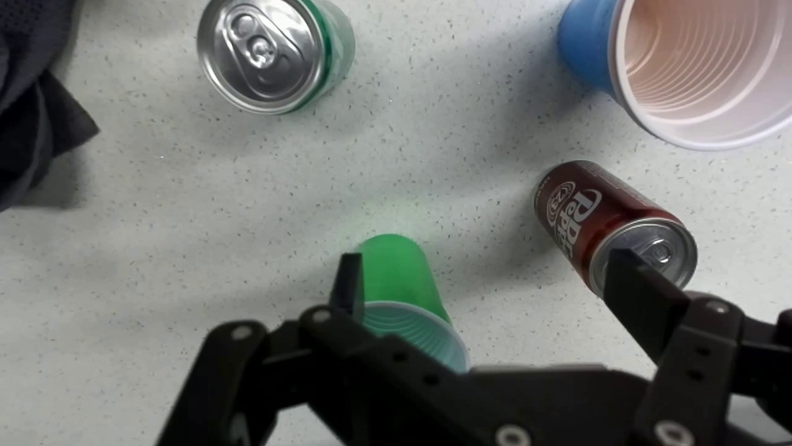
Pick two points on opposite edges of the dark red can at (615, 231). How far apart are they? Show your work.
Actual span ≈ 5.8 cm
Edge pixels: (583, 280), (640, 193)
Span in pixels = √((640 − 583)² + (280 − 193)²) = 104 px
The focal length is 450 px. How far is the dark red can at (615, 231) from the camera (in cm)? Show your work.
Distance from the camera = focal length × actual span ÷ span in pixels = 450 × 5.8 ÷ 104 = 25.1 cm
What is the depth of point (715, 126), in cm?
20.0
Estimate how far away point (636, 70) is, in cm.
27.9
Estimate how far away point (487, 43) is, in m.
0.292
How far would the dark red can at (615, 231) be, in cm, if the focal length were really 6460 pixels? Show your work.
Distance from the camera = focal length × actual span ÷ span in pixels = 6460 × 5.8 ÷ 104 = 360.3 cm
